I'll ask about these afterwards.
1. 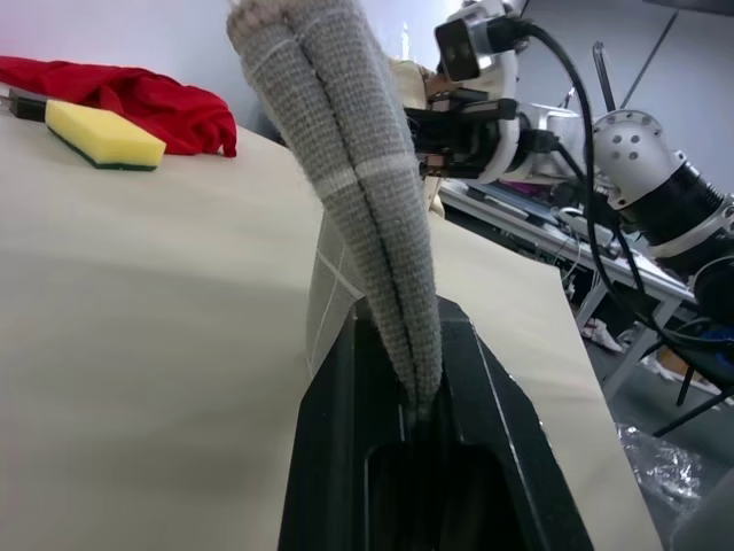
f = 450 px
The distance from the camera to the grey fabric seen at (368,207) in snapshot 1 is 5.9 centimetres.
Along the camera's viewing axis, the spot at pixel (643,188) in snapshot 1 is 31.8 centimetres out.
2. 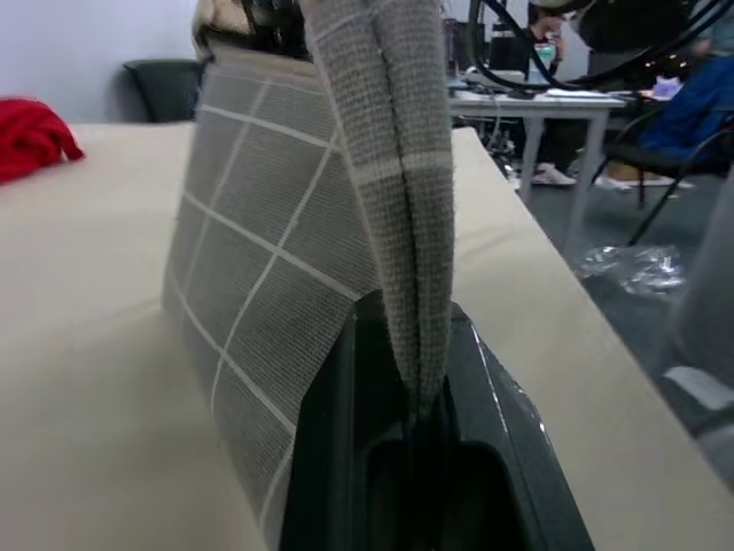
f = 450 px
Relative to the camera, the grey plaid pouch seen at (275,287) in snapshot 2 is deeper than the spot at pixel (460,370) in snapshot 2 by 6.8 centimetres.
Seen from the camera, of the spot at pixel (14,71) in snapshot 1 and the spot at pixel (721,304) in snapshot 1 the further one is the spot at pixel (14,71) in snapshot 1.
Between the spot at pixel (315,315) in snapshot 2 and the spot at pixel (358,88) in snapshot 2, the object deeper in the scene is the spot at pixel (315,315) in snapshot 2.
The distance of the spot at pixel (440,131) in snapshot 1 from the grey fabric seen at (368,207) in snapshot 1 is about 25.0 centimetres.
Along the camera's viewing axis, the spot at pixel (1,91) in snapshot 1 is 45.8 centimetres out.
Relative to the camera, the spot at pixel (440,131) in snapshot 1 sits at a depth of 29.0 centimetres.
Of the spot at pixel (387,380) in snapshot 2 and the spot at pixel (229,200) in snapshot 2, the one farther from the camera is the spot at pixel (229,200) in snapshot 2.
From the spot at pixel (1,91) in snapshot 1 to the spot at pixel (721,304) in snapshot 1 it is 67.5 centimetres.
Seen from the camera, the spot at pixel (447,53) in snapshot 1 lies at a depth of 28.0 centimetres.
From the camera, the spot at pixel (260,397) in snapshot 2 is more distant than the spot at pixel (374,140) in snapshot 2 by 6.3 centimetres.
